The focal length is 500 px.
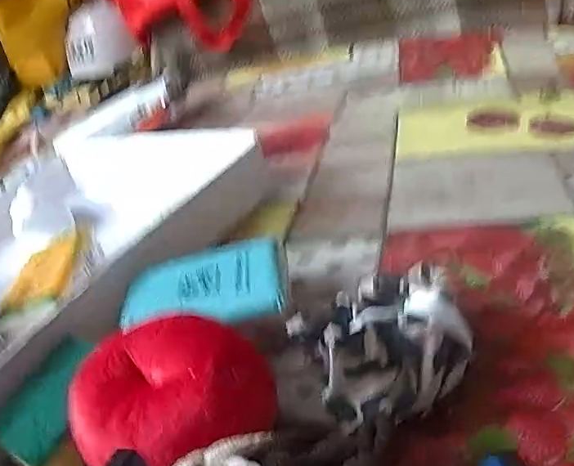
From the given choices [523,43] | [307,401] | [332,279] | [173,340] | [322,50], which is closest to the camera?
[173,340]

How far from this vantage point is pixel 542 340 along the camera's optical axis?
0.172 m

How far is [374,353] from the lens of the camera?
0.147 metres

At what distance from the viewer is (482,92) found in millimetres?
412

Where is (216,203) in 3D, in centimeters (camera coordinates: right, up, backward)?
(-4.1, 1.7, -29.4)

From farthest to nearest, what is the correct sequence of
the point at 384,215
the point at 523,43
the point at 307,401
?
the point at 523,43, the point at 384,215, the point at 307,401

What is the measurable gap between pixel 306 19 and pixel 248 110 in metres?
0.285

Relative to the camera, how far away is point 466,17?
2.074ft

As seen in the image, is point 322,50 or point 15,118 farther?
point 15,118

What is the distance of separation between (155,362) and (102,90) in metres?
0.865

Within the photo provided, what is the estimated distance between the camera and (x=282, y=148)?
40.6 centimetres

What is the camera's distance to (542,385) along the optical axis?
15.5 centimetres

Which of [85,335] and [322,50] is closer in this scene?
[85,335]

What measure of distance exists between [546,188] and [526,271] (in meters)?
0.079

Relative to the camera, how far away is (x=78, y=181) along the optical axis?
44.3 centimetres

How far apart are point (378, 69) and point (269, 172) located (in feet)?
0.793

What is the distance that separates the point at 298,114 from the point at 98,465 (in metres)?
0.389

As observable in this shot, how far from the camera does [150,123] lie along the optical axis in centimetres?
51.9

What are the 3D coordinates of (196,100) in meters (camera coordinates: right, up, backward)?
(-0.110, 0.163, -0.597)

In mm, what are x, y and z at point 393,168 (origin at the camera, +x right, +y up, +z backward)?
(69, 43, -326)

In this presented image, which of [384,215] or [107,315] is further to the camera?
[384,215]

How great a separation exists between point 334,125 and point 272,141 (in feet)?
0.175

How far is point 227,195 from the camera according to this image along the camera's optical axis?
30.1 cm
